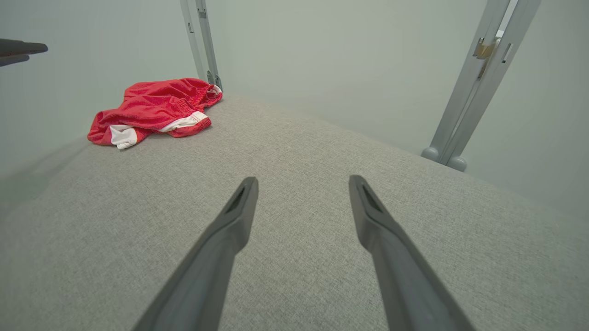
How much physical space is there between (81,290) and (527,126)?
730 mm

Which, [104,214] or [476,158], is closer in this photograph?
[104,214]

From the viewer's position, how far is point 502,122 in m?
0.472

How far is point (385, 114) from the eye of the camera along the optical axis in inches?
25.04

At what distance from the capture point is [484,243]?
8.40 inches

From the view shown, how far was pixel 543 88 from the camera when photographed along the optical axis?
40.4 centimetres

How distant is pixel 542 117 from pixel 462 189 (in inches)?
13.14

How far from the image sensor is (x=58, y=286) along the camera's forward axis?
0.193m

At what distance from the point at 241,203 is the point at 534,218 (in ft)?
1.073

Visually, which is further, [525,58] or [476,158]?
[476,158]

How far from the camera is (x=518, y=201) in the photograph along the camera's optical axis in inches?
10.33

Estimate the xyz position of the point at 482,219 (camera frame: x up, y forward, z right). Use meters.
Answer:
(-0.058, 0.238, 0.199)

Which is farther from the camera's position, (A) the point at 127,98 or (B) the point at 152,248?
(A) the point at 127,98

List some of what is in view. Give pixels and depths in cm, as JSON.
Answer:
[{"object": "garment", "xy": [151, 110], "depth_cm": 37.6}]

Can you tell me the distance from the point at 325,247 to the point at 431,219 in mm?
118

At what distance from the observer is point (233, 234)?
0.265 ft

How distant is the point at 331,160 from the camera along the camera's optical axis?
0.317 m

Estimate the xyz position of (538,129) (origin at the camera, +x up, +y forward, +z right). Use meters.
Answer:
(0.071, 0.435, 0.485)
